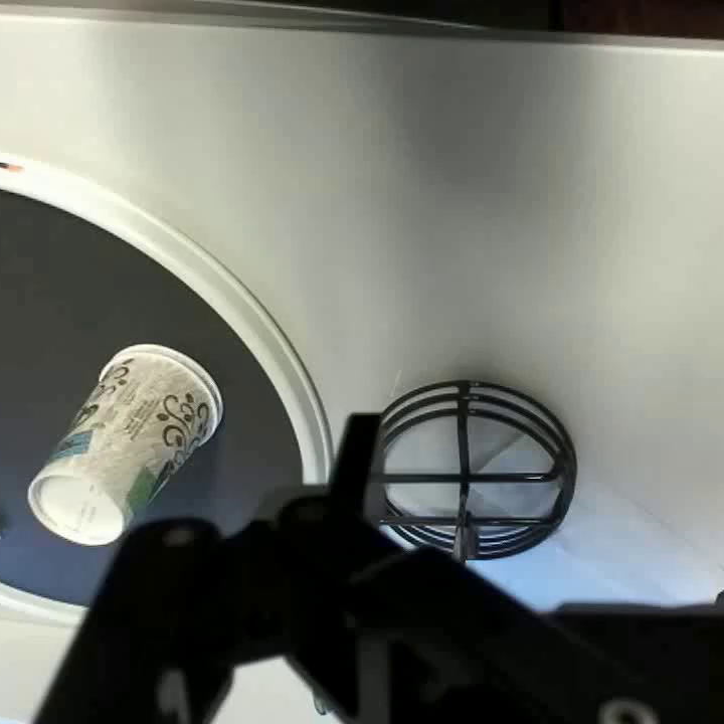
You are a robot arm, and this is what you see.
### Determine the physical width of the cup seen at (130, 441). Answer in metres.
0.074 m

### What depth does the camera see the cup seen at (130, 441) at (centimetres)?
47.2 cm

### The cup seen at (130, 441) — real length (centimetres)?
14.4 cm

